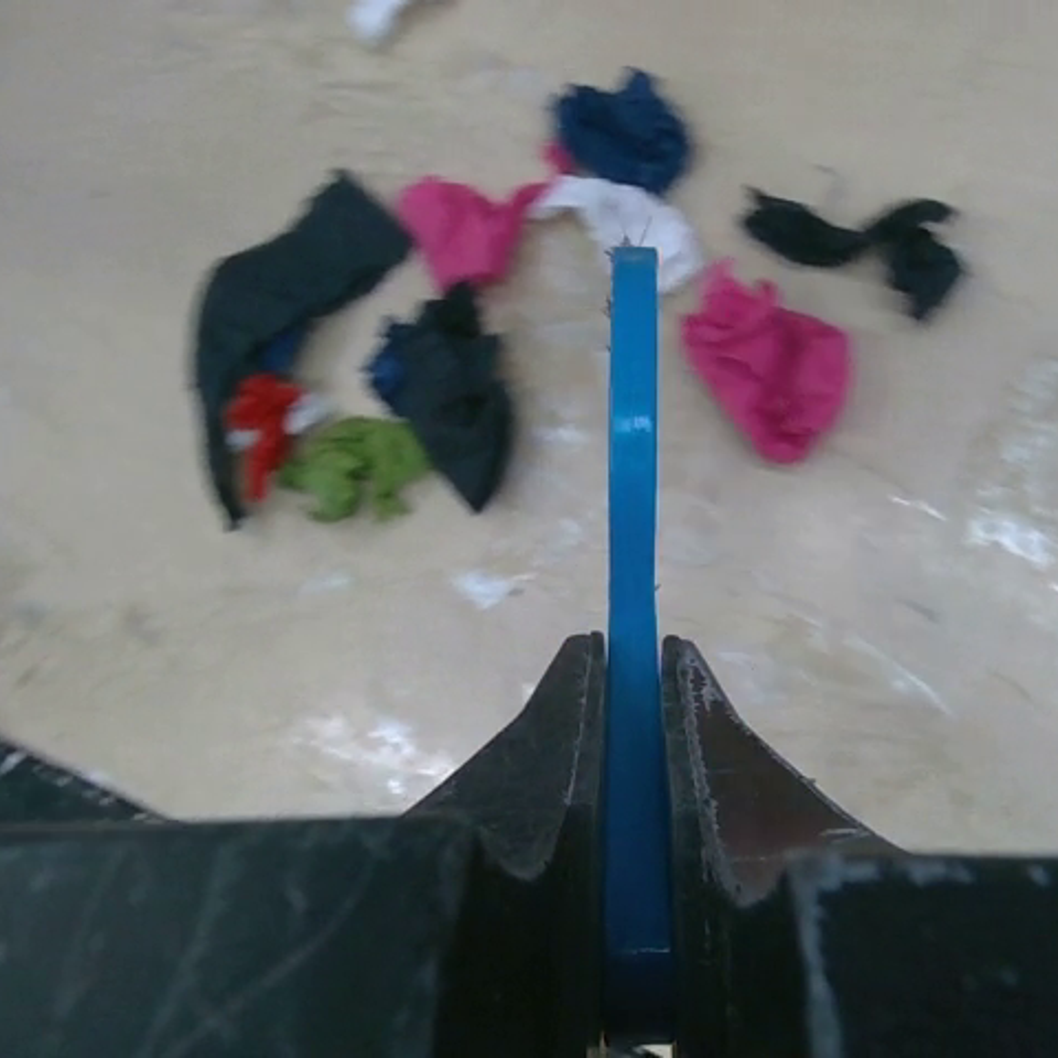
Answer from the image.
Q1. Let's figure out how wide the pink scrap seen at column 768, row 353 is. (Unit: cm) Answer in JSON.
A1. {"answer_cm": 4.4}

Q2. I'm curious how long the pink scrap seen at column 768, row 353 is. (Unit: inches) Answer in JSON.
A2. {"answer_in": 2.6}

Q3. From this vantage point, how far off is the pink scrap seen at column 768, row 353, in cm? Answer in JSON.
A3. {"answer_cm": 34.0}

